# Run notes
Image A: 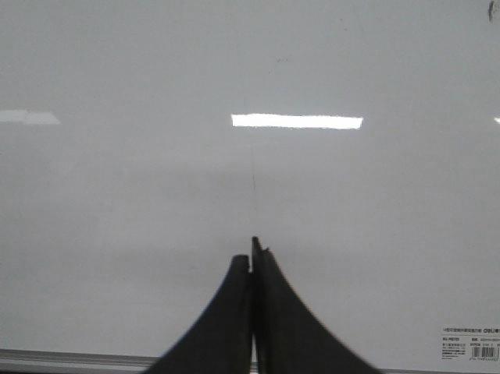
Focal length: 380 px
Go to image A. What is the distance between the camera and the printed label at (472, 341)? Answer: 0.312 meters.
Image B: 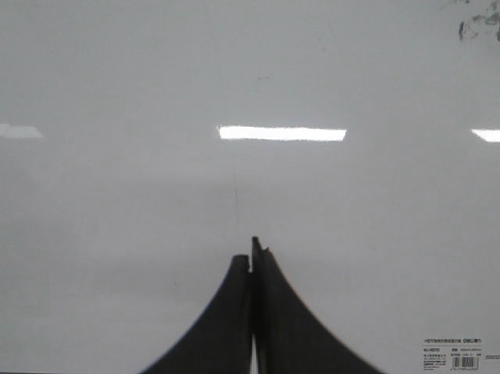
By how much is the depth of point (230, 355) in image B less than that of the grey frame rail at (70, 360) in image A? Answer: 0.263 meters.
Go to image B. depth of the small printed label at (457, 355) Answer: 0.318 meters.
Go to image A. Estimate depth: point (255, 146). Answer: 0.303 meters.
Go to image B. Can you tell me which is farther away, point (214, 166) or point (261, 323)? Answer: Point (214, 166).
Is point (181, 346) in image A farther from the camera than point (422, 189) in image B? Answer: No.
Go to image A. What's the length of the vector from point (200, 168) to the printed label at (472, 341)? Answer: 0.260 meters.
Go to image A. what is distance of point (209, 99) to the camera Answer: 0.301 meters.
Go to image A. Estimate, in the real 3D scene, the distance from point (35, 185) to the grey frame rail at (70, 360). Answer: 0.150 meters.
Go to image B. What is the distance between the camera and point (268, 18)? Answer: 0.298 meters.
